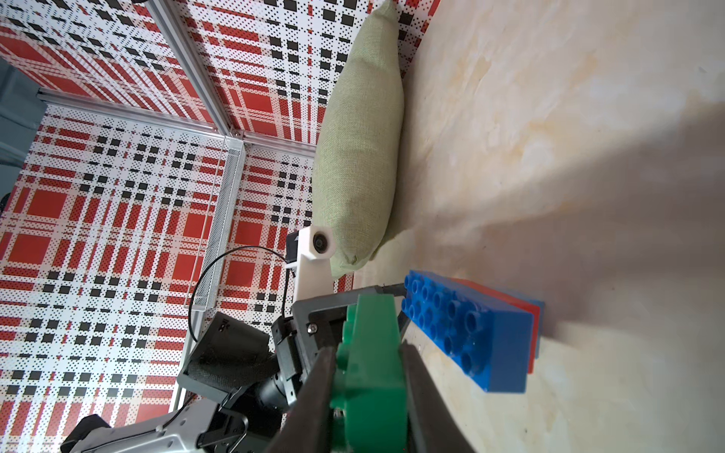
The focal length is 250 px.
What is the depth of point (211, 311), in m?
0.716
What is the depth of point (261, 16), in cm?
46.5
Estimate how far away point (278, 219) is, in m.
0.822
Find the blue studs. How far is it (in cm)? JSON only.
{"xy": [451, 321], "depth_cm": 12.9}
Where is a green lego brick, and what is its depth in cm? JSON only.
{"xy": [373, 353], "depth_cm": 8.6}
